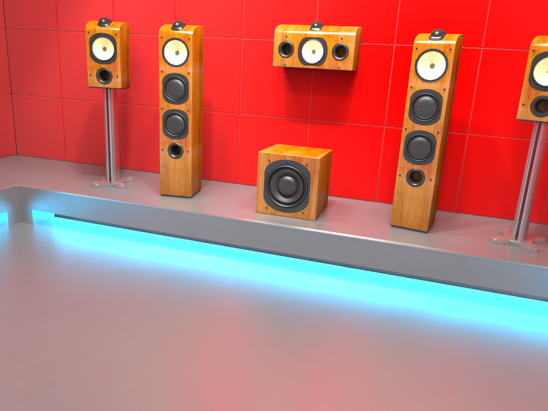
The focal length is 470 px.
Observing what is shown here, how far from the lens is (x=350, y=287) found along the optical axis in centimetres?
245

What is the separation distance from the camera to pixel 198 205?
2.85 metres

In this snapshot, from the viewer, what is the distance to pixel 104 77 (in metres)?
3.17

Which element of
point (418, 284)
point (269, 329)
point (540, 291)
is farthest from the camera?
point (418, 284)

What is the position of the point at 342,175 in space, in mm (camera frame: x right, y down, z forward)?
(460, -200, 3199)

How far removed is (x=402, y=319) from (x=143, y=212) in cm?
158

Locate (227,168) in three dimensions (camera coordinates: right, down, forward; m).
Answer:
(-0.34, -0.27, 3.45)

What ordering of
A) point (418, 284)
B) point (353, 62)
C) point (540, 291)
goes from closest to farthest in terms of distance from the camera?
point (540, 291) < point (418, 284) < point (353, 62)

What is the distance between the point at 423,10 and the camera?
2.81 meters

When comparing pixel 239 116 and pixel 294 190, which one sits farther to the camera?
pixel 239 116

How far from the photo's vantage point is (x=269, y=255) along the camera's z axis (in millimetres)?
2814

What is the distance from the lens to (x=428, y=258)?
2.36 metres

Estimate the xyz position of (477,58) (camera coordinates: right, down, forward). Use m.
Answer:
(1.19, -0.86, 2.78)

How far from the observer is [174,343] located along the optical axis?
6.12ft

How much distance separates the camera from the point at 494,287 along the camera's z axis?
230cm

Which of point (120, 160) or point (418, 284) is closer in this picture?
point (418, 284)

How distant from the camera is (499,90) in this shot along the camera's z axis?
279 centimetres

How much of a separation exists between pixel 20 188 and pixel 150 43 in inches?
52.6

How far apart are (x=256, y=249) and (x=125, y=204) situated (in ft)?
2.73

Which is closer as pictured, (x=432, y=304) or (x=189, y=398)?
(x=189, y=398)

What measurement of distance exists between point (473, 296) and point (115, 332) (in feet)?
5.71

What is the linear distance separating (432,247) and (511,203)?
895mm

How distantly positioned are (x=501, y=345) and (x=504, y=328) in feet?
0.54
